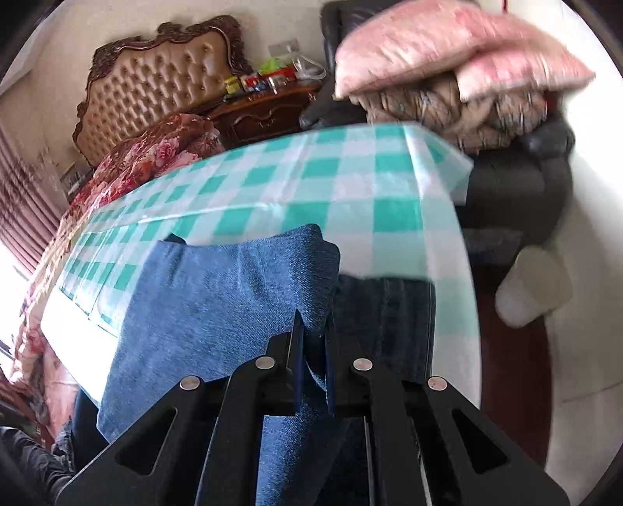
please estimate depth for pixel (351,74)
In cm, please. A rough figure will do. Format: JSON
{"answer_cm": 45}
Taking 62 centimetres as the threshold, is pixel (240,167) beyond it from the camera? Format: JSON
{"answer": false}
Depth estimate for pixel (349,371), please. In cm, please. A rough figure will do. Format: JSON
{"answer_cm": 7}
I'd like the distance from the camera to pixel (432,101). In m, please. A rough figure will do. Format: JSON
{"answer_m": 0.46}
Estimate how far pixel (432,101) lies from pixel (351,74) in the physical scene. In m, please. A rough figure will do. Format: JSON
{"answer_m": 0.22}
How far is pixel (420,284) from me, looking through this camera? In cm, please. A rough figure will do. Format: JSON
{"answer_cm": 17}
